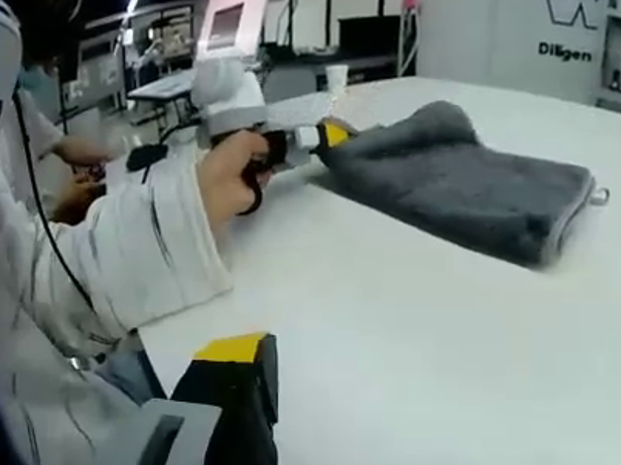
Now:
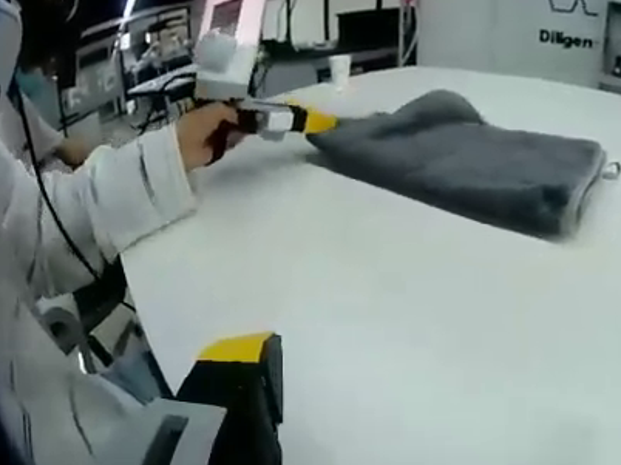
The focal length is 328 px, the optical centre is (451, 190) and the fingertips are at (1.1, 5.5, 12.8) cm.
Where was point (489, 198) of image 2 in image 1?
[477, 225]
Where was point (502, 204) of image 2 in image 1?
[489, 232]
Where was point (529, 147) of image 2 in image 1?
[519, 172]
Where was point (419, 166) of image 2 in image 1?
[411, 189]
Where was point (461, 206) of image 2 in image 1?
[451, 232]
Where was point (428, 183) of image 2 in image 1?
[420, 208]
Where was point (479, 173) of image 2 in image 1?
[469, 199]
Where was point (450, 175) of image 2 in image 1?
[440, 200]
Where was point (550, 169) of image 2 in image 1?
[538, 195]
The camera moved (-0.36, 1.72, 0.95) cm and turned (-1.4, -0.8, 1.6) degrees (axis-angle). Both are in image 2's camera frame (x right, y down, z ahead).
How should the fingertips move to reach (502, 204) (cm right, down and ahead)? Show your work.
Same point in image 1: (489, 232)
Lens distortion: small
Corrected for the turn = (489, 232) rotated by (1.4, 0.8, -1.6) degrees = (495, 223)
Shift in y = 223 − 204 = 19 px
Pixels from centre = 223 − 190 = 33 px
Depth = (focal length × move down − pixels from centre × move ahead) ÷ shift = (328 × 1.72 − 33 × 0.95) ÷ 19 = (564.16 − 31.35) ÷ 19 = 532.81 ÷ 19 = 28.0 cm
Right of the camera = (x − centre x) × depth ÷ focal length = (502 − 451) × 28.0 ÷ 328 = 4.4 cm
Down from the camera = (y − centre y) × depth ÷ focal length = (204 − 190) × 28.0 ÷ 328 = 1.2 cm
Offset = (right, down, depth) − fingertips = (4.4, 1.2, 28.0) − (1.1, 5.5, 12.8) = (3.3, -4.3, 15.2) cm
Is that point where the fingertips would close? no
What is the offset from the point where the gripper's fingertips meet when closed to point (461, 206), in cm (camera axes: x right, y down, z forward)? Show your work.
Same point in image 1: (451, 232)
Lens distortion: small
Corrected for the turn = (451, 232) rotated by (1.4, 0.8, -1.6) degrees = (457, 224)
Shift in y = 224 − 206 = 18 px
Pixels from centre = 224 − 190 = 34 px
Depth = (focal length × move down − pixels from centre × move ahead) ÷ shift = (328 × 1.72 − 34 × 0.95) ÷ 18 = (564.16 − 32.3) ÷ 18 = 531.86 ÷ 18 = 29.5 cm
Right of the camera = (x − centre x) × depth ÷ focal length = (461 − 451) × 29.5 ÷ 328 = 0.9 cm
Down from the camera = (y − centre y) × depth ÷ focal length = (206 − 190) × 29.5 ÷ 328 = 1.4 cm
Offset = (right, down, depth) − fingertips = (0.9, 1.4, 29.5) − (1.1, 5.5, 12.8) = (-0.2, -4.1, 16.7) cm
Is that point where the fingertips would close? no
